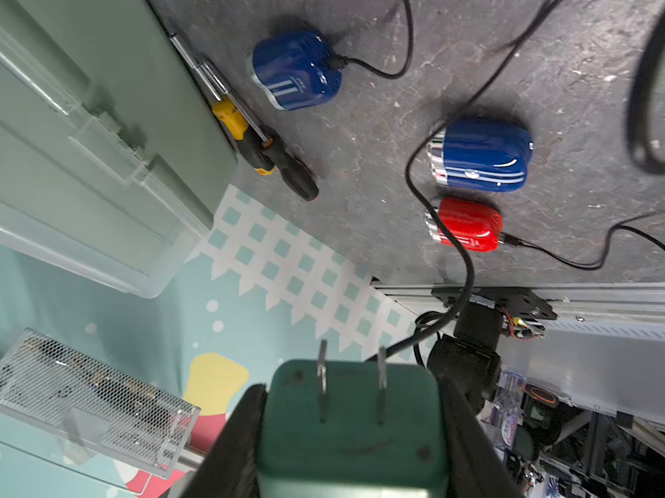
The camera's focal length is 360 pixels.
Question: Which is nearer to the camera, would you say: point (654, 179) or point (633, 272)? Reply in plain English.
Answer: Point (654, 179) is closer to the camera.

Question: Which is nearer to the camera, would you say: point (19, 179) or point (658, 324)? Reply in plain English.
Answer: Point (19, 179) is closer to the camera.

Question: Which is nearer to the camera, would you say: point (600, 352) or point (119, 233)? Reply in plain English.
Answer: Point (119, 233) is closer to the camera.

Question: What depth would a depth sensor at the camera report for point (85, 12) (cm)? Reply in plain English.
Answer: 25.6 centimeters or so.

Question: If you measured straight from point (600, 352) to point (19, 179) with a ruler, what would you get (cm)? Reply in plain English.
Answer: Looks like 71.2 centimeters.

